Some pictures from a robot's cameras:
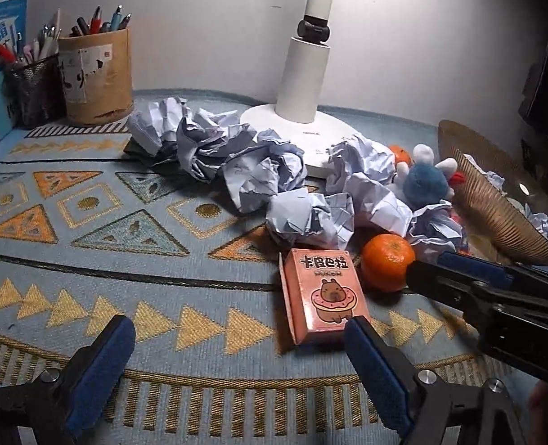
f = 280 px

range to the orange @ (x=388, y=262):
16.8 centimetres
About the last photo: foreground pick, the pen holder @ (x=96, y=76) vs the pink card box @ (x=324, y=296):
the pink card box
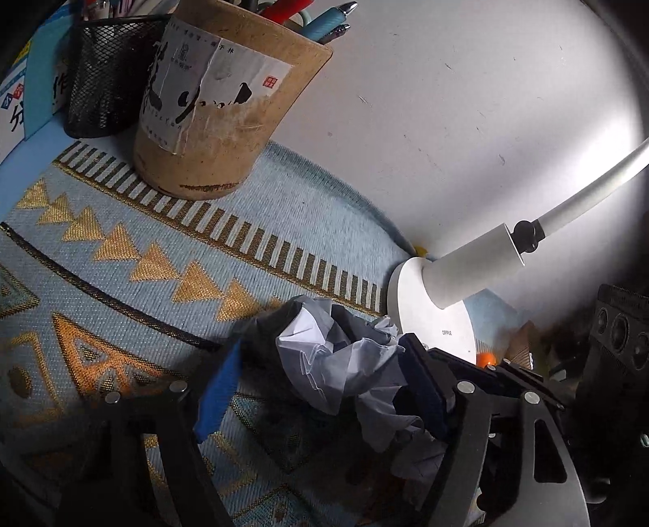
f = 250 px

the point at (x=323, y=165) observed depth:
21.6 centimetres
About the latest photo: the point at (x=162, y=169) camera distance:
11.7 centimetres
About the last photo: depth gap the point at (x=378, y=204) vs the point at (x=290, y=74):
15.3 centimetres
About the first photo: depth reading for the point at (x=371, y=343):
9.1 centimetres
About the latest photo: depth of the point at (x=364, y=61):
13.5 centimetres
